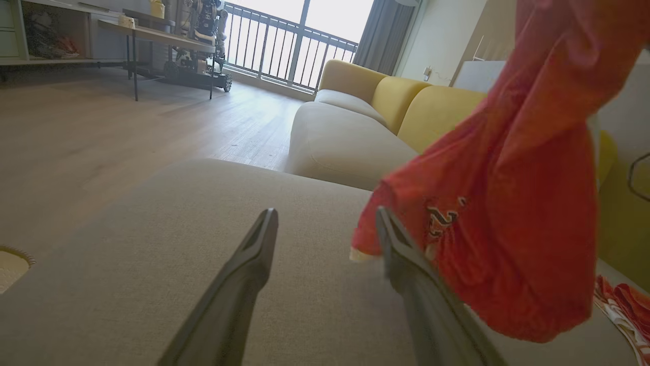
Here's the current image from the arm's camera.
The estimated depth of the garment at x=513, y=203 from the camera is 0.6 feet.
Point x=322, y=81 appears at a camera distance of 9.1 feet.
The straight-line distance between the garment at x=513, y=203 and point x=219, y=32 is 9.6 feet.
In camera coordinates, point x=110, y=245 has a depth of 0.8 feet.
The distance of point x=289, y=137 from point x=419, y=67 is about 5.0 feet.
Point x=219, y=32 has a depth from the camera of 8.0 feet.
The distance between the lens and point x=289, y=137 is 6.3 feet.
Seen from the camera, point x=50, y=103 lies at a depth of 4.4 feet.
